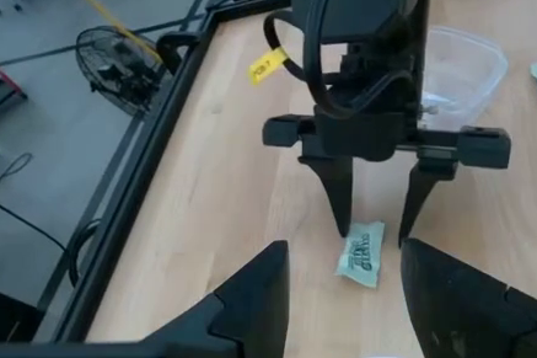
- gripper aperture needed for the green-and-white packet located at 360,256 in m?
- It measures about 0.03 m.
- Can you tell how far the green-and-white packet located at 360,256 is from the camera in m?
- Roughly 0.32 m.
